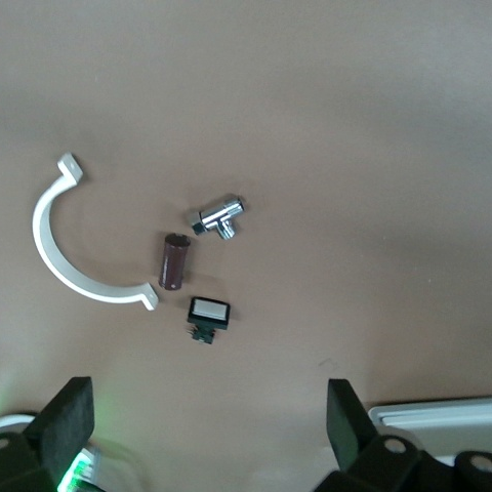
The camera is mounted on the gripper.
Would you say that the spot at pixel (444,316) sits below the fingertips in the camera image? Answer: no
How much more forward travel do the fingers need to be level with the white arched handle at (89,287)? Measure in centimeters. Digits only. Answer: 31.8
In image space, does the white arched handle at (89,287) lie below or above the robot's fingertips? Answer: above
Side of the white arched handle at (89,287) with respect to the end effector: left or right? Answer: left
